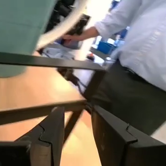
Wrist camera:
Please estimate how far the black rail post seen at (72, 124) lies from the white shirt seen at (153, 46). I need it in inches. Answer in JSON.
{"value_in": 23.6}

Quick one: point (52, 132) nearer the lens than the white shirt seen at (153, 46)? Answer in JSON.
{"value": true}

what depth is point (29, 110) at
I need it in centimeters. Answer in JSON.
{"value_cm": 10.0}

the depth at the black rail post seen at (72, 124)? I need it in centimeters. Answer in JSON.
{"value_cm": 14.6}

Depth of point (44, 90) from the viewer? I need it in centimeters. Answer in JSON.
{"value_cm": 12.2}

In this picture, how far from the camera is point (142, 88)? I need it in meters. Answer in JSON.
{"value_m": 0.702}

